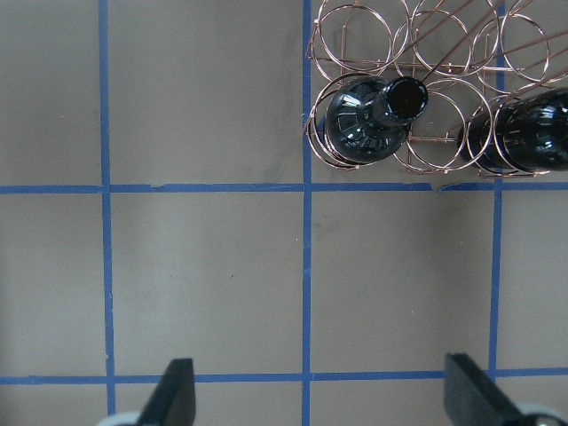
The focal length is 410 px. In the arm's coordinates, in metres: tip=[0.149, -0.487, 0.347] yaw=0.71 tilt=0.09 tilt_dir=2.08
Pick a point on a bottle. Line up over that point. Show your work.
Bottle: pixel (371, 113)
Going straight down, the gripper lands at: (292, 257)
Error right in the image ≈ 0.053 m
Error up in the image ≈ 0.127 m
Image right, in the arm's axes = (cos(yaw), sin(yaw)) = (cos(0.71), sin(0.71)) = (0.758, 0.652)
Image up, in the arm's axes = (-sin(yaw), cos(yaw)) = (-0.652, 0.758)
Move = error right · image right + error up · image up = 0.053 · (0.758, 0.652) + 0.127 · (-0.652, 0.758) = (-0.043, 0.131) m
Target = tip + move = (0.149, -0.487) + (-0.043, 0.131) = (0.106, -0.356) m
Distance to move = √((-0.043)² + 0.131²) = 0.138 m
Lined up to begin with (within 0.02 m)? 0.138 ≥ 0.02, so no
